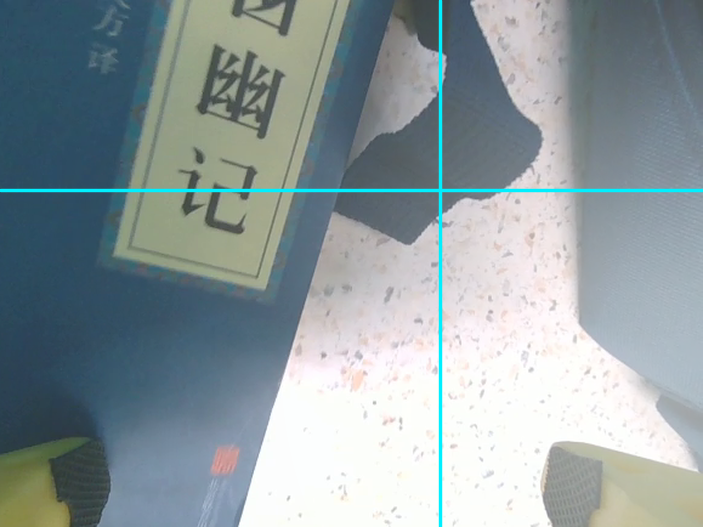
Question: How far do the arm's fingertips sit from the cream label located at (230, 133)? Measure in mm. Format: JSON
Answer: {"value_mm": 66}

